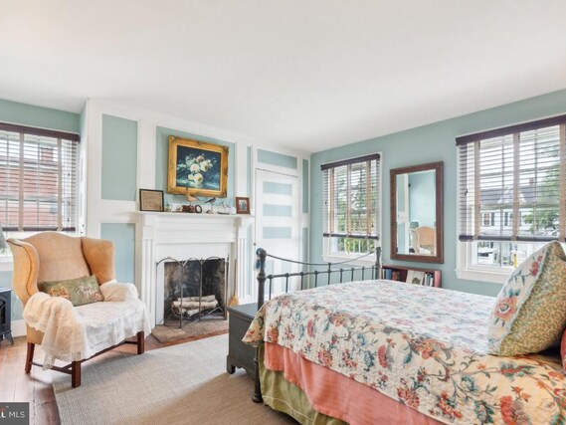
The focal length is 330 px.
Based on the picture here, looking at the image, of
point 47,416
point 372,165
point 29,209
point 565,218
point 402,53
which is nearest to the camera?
point 47,416

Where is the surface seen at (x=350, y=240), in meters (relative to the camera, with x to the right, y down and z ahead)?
(1.03, 0.43, 5.08)

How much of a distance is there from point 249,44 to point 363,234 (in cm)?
320

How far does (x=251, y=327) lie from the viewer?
2.18 meters

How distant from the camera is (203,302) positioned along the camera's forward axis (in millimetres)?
4228

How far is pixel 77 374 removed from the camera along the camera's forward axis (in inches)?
92.8

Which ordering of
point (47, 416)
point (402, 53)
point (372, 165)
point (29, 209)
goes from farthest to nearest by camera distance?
point (372, 165)
point (29, 209)
point (402, 53)
point (47, 416)

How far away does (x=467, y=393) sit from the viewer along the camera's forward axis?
46.8 inches

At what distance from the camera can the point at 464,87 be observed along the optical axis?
3.05 meters

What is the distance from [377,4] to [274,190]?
343cm

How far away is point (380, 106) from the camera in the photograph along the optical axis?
11.7 ft

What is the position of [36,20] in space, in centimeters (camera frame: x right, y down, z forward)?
(-158, -123, 211)

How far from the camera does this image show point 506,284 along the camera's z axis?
1.41 m

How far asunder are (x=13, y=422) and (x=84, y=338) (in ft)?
2.65

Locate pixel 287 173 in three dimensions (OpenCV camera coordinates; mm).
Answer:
(79, -627, 5373)

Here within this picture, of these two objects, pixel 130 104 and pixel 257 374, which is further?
pixel 130 104

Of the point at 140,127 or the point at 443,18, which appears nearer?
the point at 443,18

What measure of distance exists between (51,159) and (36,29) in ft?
6.35

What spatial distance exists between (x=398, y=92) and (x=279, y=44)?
1391 mm

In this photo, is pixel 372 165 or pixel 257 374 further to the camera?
pixel 372 165

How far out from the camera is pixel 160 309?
3.94 m

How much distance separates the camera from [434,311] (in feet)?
6.25

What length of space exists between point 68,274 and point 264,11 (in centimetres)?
269
